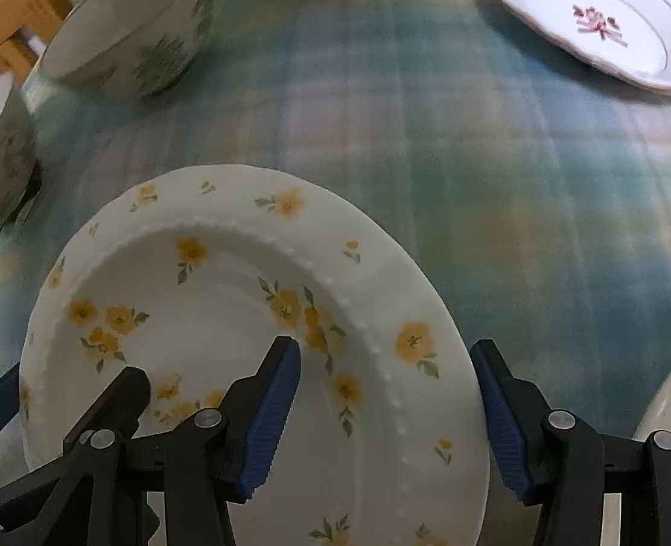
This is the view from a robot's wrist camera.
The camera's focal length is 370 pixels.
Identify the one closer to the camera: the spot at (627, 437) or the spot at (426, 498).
the spot at (426, 498)
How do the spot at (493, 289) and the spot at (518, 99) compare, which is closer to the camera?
the spot at (493, 289)
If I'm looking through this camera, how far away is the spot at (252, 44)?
approximately 8.0 inches
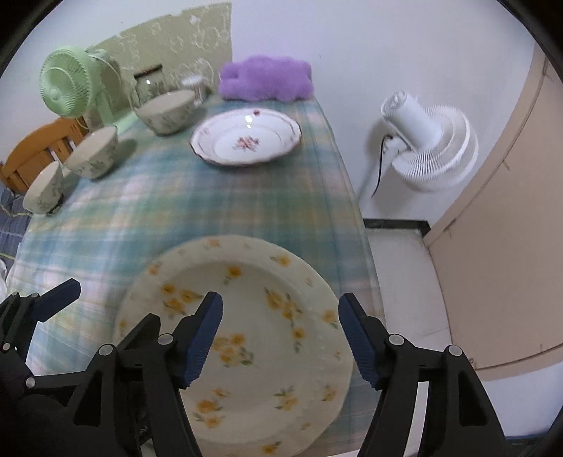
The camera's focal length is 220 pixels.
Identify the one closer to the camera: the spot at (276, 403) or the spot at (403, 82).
the spot at (276, 403)
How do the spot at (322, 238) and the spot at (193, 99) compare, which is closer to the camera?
the spot at (322, 238)
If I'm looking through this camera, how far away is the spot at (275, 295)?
approximately 7.3 inches
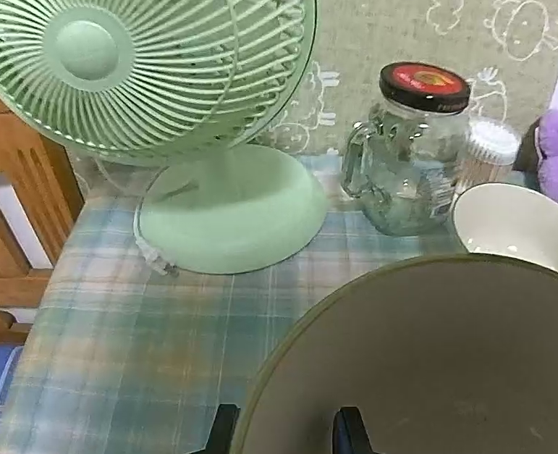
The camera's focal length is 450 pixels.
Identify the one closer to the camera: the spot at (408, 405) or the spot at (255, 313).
the spot at (408, 405)
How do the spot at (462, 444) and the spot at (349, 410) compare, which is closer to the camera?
the spot at (349, 410)
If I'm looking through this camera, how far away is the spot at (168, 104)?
approximately 8.7 inches
